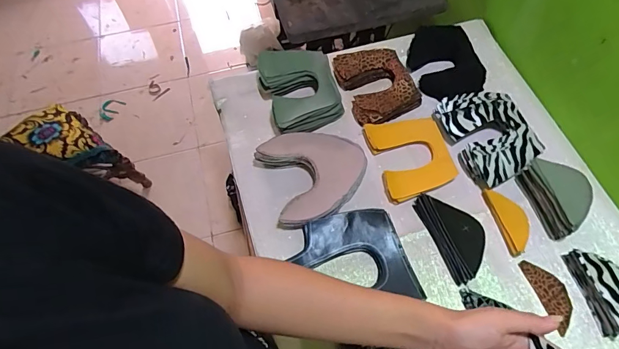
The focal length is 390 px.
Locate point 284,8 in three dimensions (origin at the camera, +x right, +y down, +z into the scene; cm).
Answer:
(-6.0, -40.2, 95.2)

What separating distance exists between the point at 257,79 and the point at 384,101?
0.264m

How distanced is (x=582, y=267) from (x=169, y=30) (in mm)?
2130

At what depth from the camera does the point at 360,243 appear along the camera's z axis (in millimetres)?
613

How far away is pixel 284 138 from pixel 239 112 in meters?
0.153

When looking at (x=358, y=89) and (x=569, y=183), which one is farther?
(x=358, y=89)

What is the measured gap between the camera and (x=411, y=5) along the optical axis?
37.37 inches

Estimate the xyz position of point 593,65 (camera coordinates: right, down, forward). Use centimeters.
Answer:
(46.7, -17.9, 64.4)

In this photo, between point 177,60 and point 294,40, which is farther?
point 177,60

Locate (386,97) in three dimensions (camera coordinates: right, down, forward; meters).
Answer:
(0.149, -0.148, 0.755)

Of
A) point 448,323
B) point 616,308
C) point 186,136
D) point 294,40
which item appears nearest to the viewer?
point 448,323

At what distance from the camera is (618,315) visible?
0.529 meters

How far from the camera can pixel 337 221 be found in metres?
0.625

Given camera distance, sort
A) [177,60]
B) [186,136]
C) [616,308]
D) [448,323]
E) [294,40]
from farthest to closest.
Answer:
[177,60], [186,136], [294,40], [616,308], [448,323]

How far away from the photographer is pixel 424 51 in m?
0.830

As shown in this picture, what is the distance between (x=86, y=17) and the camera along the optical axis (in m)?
2.452

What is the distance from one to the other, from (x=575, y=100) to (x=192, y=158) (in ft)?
4.530

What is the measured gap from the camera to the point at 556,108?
0.741 m

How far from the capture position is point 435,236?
2.013 feet

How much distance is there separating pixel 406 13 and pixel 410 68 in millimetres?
203

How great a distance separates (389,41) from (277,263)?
0.617 m

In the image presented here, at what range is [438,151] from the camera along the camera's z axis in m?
0.701

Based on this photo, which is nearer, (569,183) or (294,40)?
(569,183)
